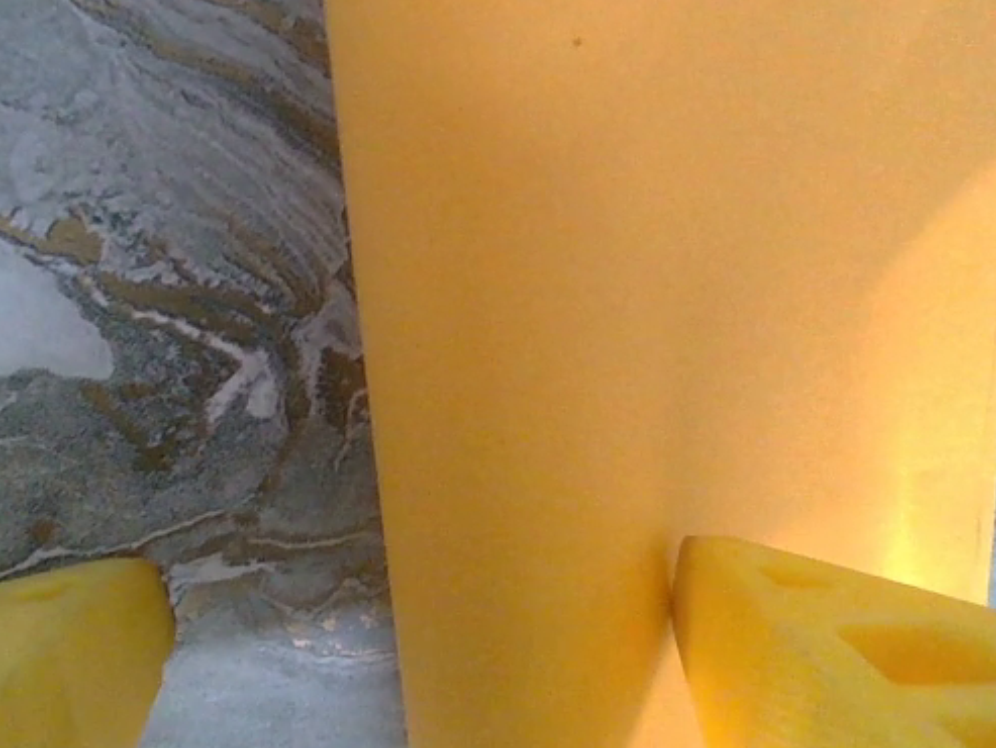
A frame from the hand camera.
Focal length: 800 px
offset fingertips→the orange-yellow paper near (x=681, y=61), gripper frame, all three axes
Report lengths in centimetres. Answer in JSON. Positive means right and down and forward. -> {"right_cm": 3.0, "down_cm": -5.6, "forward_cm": 2.2}
